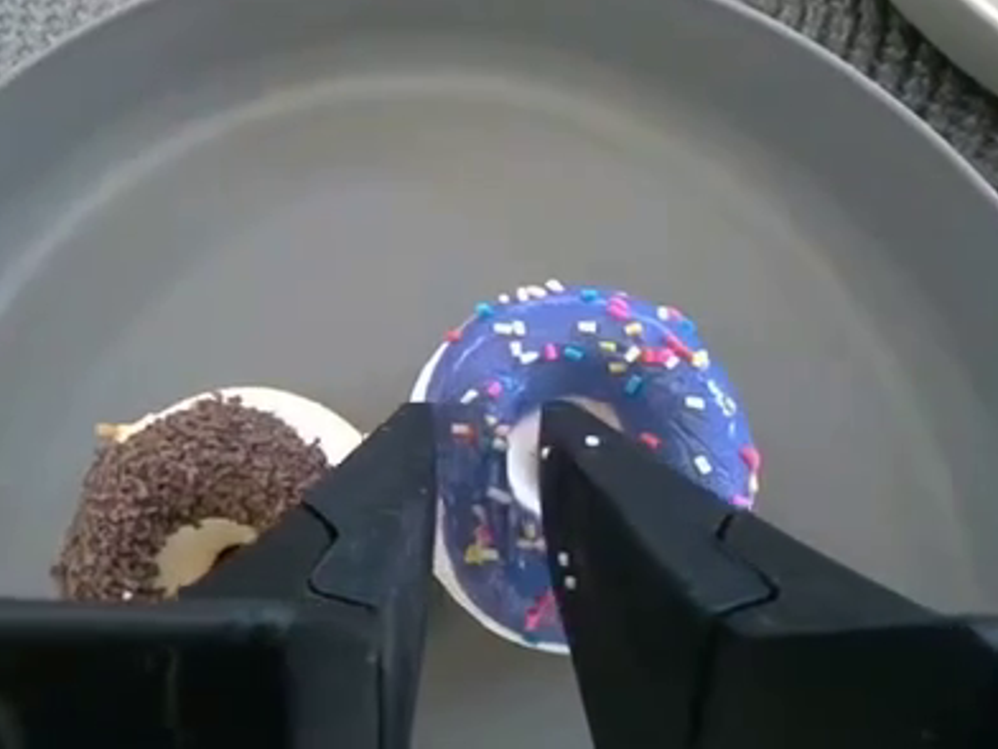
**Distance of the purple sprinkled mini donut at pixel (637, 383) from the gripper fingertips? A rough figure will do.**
The straight-line distance between the gripper tips and the purple sprinkled mini donut at pixel (637, 383) is 1 in.

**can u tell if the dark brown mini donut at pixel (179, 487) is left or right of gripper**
Aligning the TCP with the dark brown mini donut at pixel (179, 487) requires a shift to the left.

